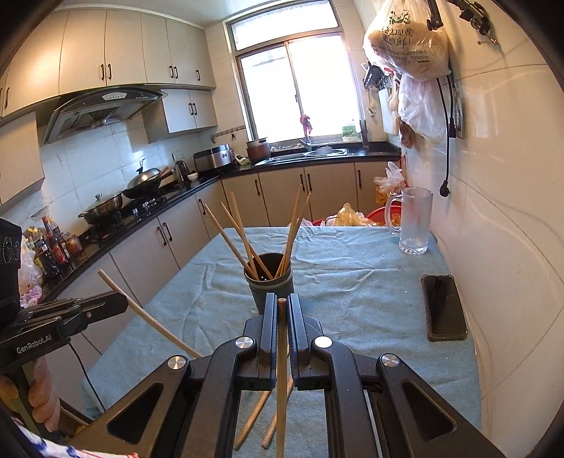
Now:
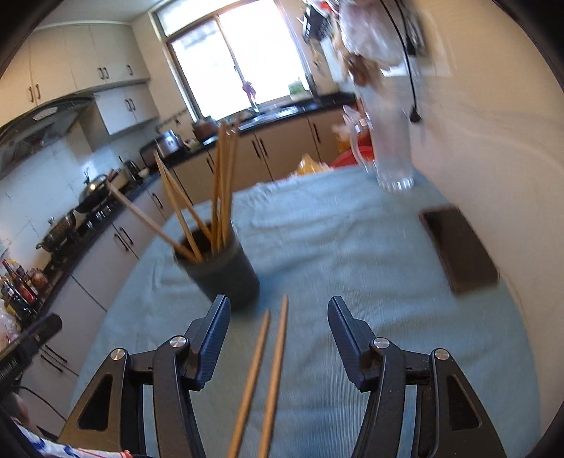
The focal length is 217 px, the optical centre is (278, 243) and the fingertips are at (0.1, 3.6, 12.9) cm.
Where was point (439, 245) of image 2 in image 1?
[428, 303]
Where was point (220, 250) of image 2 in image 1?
[280, 275]
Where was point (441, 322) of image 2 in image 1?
[414, 355]
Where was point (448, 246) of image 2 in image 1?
[434, 305]
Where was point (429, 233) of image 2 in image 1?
[424, 293]
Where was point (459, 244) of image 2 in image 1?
[443, 305]
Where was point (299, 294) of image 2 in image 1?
[322, 318]
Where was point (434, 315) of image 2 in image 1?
[410, 349]
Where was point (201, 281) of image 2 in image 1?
[255, 293]
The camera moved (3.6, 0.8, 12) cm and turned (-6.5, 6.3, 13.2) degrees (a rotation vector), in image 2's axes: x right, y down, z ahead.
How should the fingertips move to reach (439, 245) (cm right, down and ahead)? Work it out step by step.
Same point in image 1: (428, 303)
Lens distortion: too large to triangulate
Depth ≈ 23.6 cm
Right of the camera ≈ 21.9 cm
Down from the camera ≈ 0.3 cm
From the fingertips = (right, down, depth) - fingertips = (21.9, 0.3, 23.6) - (0.1, 3.6, 12.9) = (21.8, -3.3, 10.7) cm
Between the fingers? no
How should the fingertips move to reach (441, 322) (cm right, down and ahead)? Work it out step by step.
Same point in image 1: (414, 355)
Lens distortion: too large to triangulate
Depth ≈ 17.1 cm
Right of the camera ≈ 17.5 cm
Down from the camera ≈ 8.4 cm
From the fingertips = (right, down, depth) - fingertips = (17.5, 8.4, 17.1) - (0.1, 3.6, 12.9) = (17.4, 4.8, 4.2) cm
Between the fingers? no
